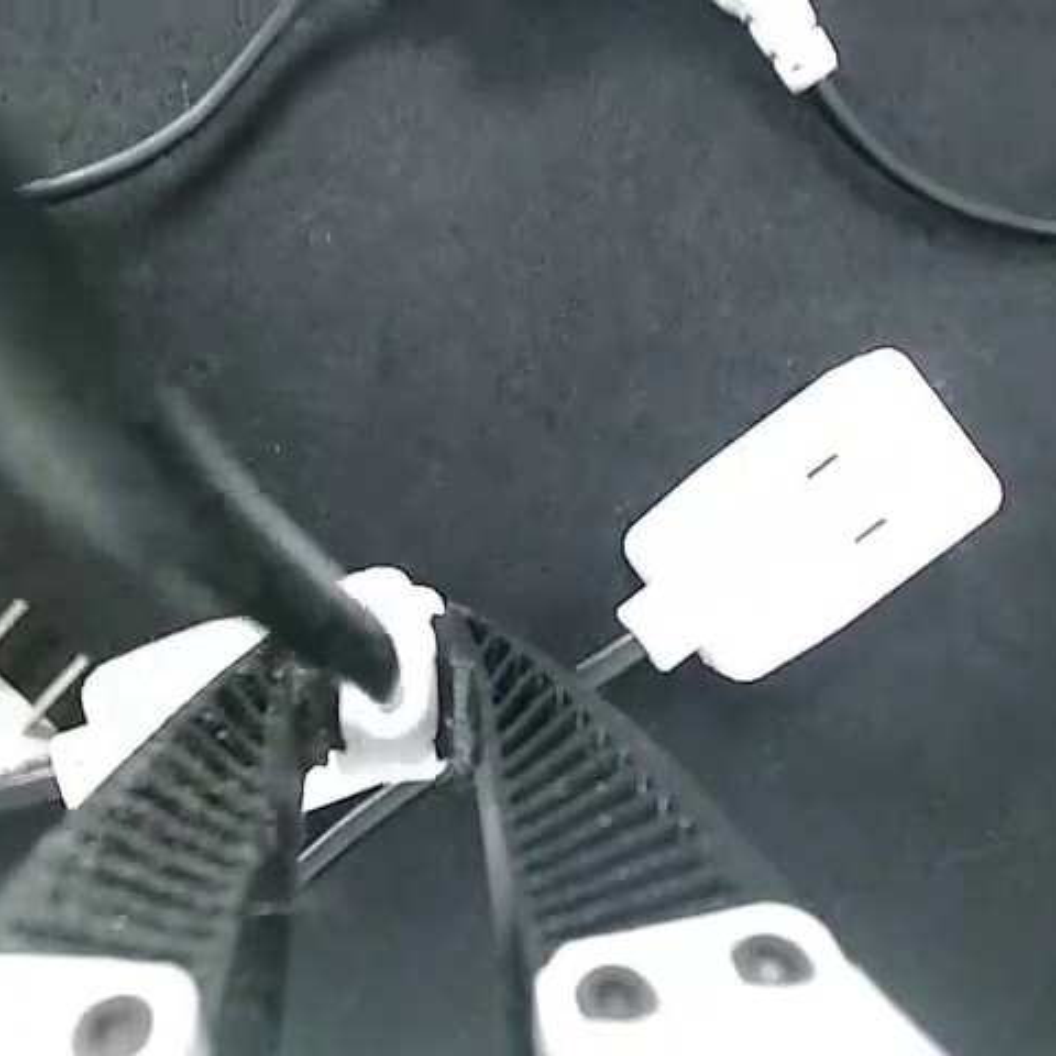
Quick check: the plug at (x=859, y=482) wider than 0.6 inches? yes
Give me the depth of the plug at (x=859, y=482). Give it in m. Somewhere near 0.145 meters.
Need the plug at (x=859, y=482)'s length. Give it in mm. Around 55 millimeters long.
